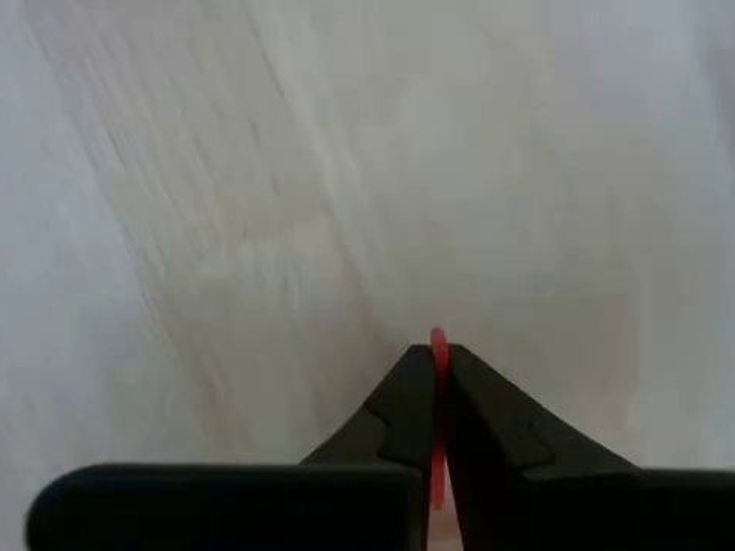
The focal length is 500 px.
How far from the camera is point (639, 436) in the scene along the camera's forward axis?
0.12 m

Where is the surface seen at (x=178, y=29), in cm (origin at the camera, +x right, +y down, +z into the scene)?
(-4.4, -5.7, 11.6)

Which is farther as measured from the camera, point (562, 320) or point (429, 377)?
point (562, 320)

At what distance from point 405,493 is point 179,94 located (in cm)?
11.1

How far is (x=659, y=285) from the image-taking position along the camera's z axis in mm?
119

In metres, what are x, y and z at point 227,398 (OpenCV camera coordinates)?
(-0.034, 0.030, 0.121)

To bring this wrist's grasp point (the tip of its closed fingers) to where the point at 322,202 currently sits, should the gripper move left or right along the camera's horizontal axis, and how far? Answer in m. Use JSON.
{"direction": "left", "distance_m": 0.025}

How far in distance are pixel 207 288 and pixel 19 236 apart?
1.80 inches

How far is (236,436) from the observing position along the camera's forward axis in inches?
4.80

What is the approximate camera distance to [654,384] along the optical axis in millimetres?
120

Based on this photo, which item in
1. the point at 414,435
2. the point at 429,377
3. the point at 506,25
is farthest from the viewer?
the point at 506,25

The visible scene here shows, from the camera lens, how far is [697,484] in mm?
33

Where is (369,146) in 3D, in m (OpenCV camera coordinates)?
(0.001, -0.030, 0.117)

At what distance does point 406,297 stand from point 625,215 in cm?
5.7

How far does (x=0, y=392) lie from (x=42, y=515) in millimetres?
107

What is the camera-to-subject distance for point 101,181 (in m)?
0.12

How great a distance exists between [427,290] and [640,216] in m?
0.06

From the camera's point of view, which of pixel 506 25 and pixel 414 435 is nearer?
pixel 414 435

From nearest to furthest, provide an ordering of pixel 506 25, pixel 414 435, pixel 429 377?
pixel 414 435, pixel 429 377, pixel 506 25

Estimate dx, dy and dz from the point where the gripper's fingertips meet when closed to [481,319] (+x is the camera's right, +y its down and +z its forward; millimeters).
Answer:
(13, -10, 11)

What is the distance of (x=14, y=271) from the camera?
0.12 metres

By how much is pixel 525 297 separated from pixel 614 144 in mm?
43

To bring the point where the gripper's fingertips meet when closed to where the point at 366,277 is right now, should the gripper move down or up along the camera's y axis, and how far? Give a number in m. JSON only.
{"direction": "up", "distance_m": 0.020}

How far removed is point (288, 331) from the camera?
0.394ft

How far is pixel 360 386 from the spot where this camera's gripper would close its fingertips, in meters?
0.02

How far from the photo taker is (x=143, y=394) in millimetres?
121

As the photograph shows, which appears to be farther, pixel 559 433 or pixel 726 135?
pixel 726 135
